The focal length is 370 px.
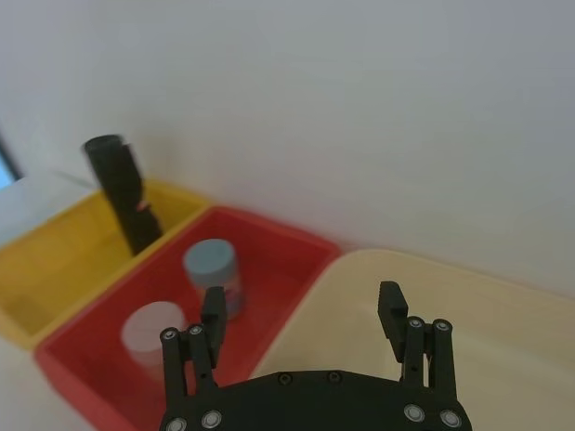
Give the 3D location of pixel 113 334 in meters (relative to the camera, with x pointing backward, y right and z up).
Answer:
(-0.363, -0.173, -0.119)

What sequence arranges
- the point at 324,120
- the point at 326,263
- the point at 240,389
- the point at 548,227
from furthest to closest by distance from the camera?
the point at 326,263
the point at 324,120
the point at 548,227
the point at 240,389

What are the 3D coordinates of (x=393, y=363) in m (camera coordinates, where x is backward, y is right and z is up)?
(-0.345, 0.100, -0.140)

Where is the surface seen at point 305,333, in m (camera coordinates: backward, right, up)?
(-0.323, 0.016, -0.104)

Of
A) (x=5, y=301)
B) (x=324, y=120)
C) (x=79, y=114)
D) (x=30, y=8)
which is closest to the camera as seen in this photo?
(x=324, y=120)

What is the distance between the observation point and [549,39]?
22.2 cm

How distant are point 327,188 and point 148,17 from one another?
260mm

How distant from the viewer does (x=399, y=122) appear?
0.981ft

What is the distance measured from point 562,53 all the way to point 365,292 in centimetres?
25.7

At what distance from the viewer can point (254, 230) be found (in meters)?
0.427

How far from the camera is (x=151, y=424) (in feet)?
1.039

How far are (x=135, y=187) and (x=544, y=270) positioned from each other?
420 mm

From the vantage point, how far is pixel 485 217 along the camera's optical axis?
0.304 meters

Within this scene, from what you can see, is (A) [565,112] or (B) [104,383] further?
(B) [104,383]

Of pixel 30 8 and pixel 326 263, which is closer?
pixel 326 263

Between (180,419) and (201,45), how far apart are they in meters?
0.351

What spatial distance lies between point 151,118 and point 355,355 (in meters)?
0.370

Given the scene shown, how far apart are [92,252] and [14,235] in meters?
0.162

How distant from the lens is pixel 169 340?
143 mm

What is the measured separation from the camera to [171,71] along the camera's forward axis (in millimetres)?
403

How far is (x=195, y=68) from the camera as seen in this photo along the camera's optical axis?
383 mm

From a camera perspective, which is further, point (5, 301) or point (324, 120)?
point (5, 301)

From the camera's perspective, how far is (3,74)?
2.029 ft
